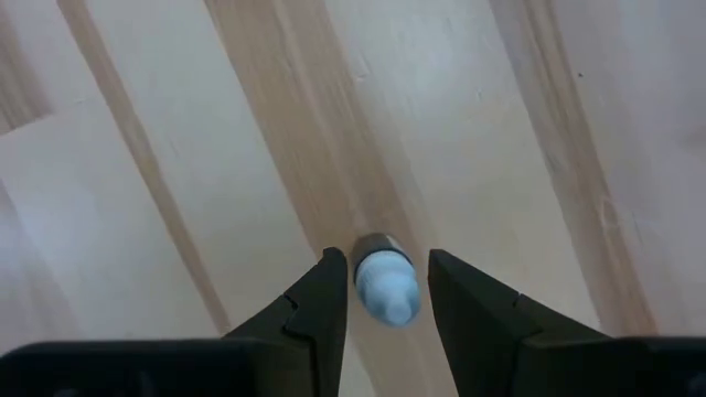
The distance from the camera to the point at column 659, row 110 is 13.1 centimeters.
The range from the camera to the point at column 459, row 190 is 13.1 centimeters.
The distance from the camera to the point at column 46, row 269 is 12.7 centimeters.
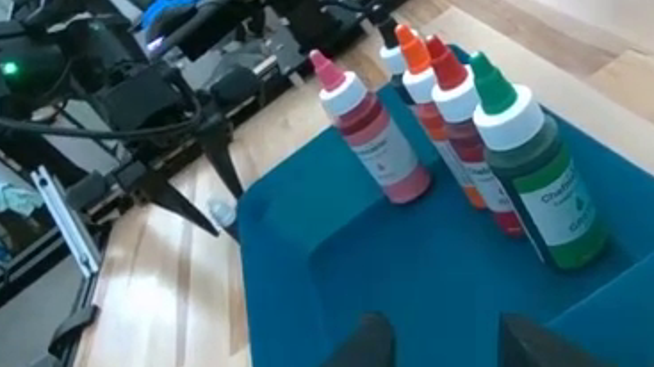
The distance from the camera to the point at column 104, row 223 is 77.9 centimeters.
The range from the camera to the point at column 629, row 127 is 32.9 centimeters.
The distance from the camera to the point at column 189, row 118 is 49.5 centimeters.
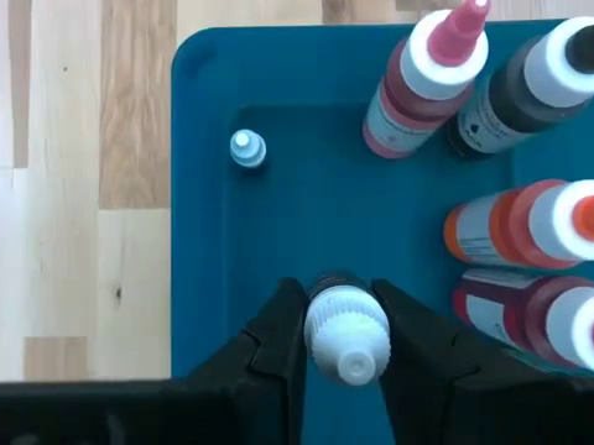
The distance from the camera to the point at column 364, row 111 is 23.5 centimeters.
The range from the camera to the point at column 495, row 73 is 17.0 centimeters.
The distance from the camera to the point at column 161, row 298 is 23.5 centimeters.
